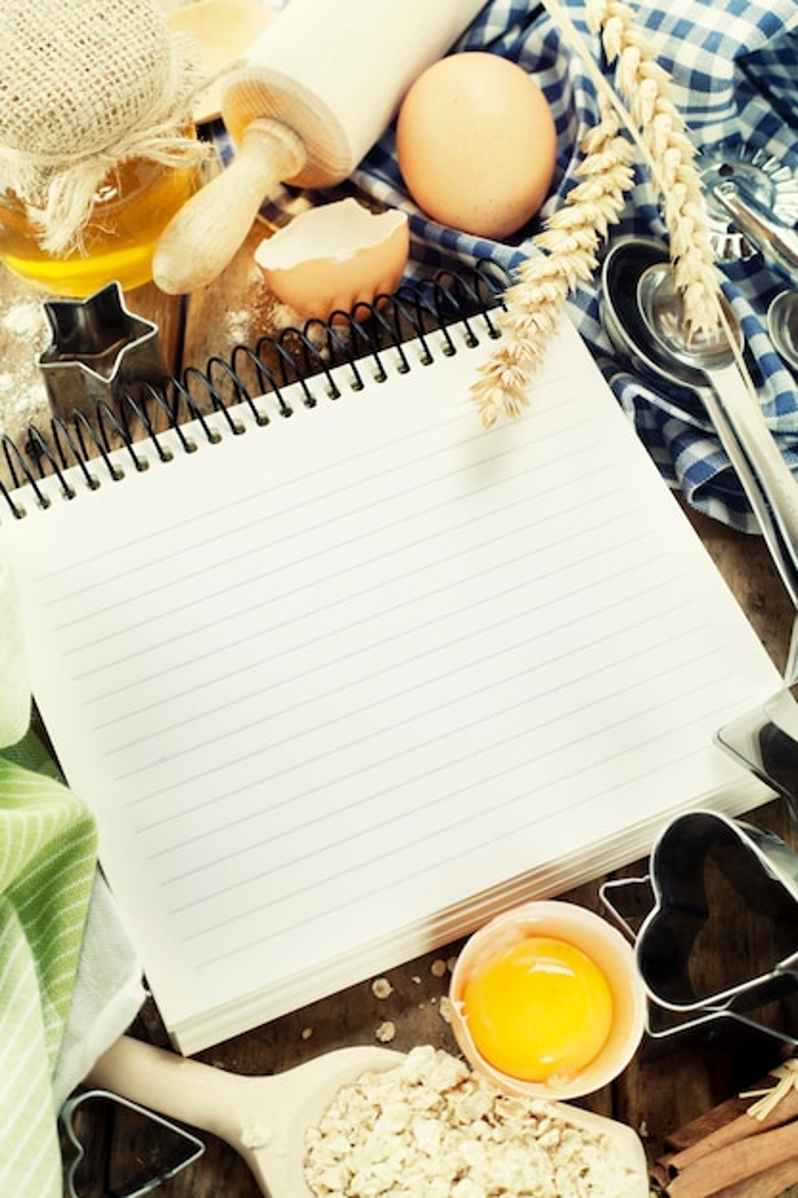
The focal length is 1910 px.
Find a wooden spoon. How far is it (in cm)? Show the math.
Location: (286, 1109)
Edge pixels: (90, 1082), (642, 1151)
Span in pixels = √((642 - 90)² + (1151 - 1082)²) = 556 px
Real span ≈ 13.9 cm
Distance from the camera = focal length · real span / span in pixels = 1910 · 13.9 / 556 = 47.8 cm
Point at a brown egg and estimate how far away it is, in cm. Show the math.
Location: (477, 144)
Edge pixels: (458, 54), (496, 238)
Span in pixels = √((496 - 458)² + (238 - 54)²) = 188 px
Real span ≈ 5.3 cm
Distance from the camera = focal length · real span / span in pixels = 1910 · 5.3 / 188 = 53.8 cm
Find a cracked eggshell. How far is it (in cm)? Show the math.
Location: (335, 257)
Edge pixels: (265, 276), (408, 236)
Span in pixels = √((408 - 265)² + (276 - 236)²) = 148 px
Real span ≈ 4.1 cm
Distance from the camera = focal length · real span / span in pixels = 1910 · 4.1 / 148 = 52.9 cm
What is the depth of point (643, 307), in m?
0.546
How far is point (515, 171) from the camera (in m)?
0.536
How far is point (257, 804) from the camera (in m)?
0.497
